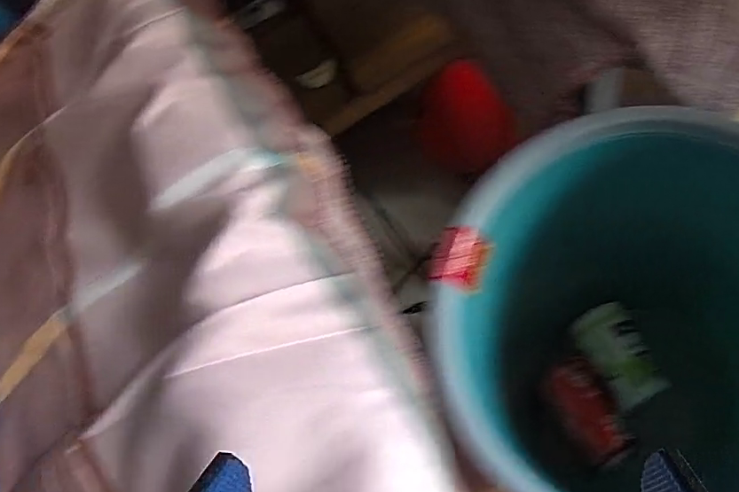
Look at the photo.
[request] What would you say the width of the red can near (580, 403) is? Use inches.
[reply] Around 1.8in, I'd say.
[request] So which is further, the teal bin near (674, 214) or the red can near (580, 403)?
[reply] The red can is the more distant one.
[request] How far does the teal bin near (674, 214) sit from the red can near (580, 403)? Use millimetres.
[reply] Straight line: 174mm.
